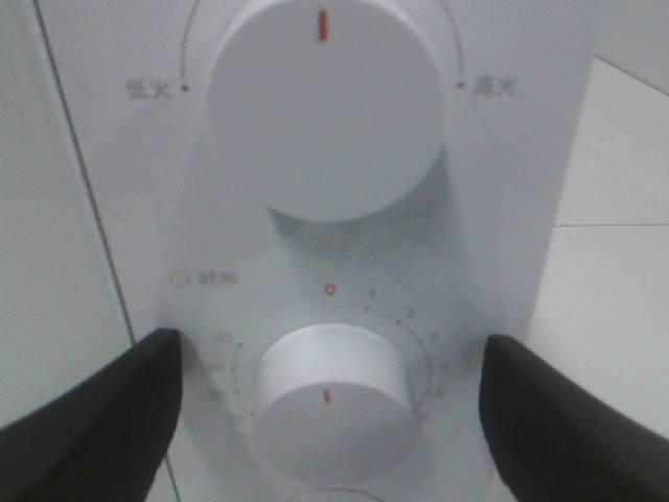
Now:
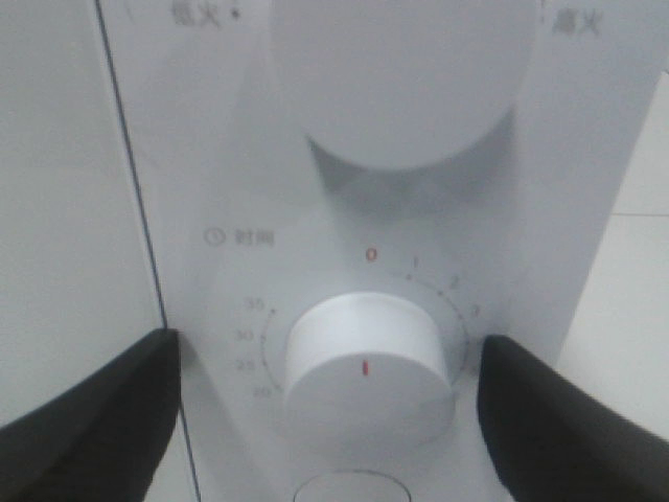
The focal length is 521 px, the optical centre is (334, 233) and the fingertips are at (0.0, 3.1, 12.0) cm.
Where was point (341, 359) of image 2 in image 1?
[303, 389]
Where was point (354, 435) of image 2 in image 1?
[323, 459]
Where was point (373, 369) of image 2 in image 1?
[335, 397]
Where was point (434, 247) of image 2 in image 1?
[388, 280]
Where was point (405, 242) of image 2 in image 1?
[360, 277]
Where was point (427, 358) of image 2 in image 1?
[387, 385]
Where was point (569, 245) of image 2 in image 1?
[516, 272]
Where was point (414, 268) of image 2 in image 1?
[371, 300]
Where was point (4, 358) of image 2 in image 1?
out of view
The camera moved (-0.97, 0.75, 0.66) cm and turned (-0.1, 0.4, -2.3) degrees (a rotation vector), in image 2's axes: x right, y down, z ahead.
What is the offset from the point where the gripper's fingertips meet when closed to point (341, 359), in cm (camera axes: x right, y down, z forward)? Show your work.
In image 1: (303, 389)
Lens distortion: small
Without the rotation = (303, 389) rotated by (0.1, -0.4, 2.3) degrees = (293, 387)
Parallax in x = 293 − 341 = -48 px
Pixels from centre = 293 − 334 = -41 px
Depth = (focal length × move right − pixels from centre × move ahead) / parallax = (521 × (-0.97) − (-41) × 0.66) / (-48) = (-505.37 − (-27.06)) / (-48) = -478.31 / (-48) = 10.0 cm
Right of the camera = (x − centre x) × depth / focal length = (341 − 334) × 10.0 / 521 = 0.1 cm
Down from the camera = (y − centre y) × depth / focal length = (359 − 233) × 10.0 / 521 = 2.4 cm
Offset = (right, down, depth) − fingertips = (0.1, 2.4, 10.0) − (0.0, 3.1, 12.0) = (0.1, -0.7, -2.0) cm
Would the fingertips close on that exact spot? maybe
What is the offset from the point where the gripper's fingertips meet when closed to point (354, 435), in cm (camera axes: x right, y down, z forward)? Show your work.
In image 1: (323, 459)
Lens distortion: small
Without the rotation = (323, 459) rotated by (0.1, -0.4, 2.3) degrees = (310, 457)
Parallax in x = 310 − 354 = -44 px
Pixels from centre = 310 − 334 = -24 px
Depth = (focal length × move right − pixels from centre × move ahead) / parallax = (521 × (-0.97) − (-24) × 0.66) / (-44) = (-505.37 − (-15.84)) / (-44) = -489.53 / (-44) = 11.1 cm
Right of the camera = (x − centre x) × depth / focal length = (354 − 334) × 11.1 / 521 = 0.4 cm
Down from the camera = (y − centre y) × depth / focal length = (435 − 233) × 11.1 / 521 = 4.3 cm
Offset = (right, down, depth) − fingertips = (0.4, 4.3, 11.1) − (0.0, 3.1, 12.0) = (0.4, 1.2, -0.9) cm
Would the fingertips close on that exact spot? yes
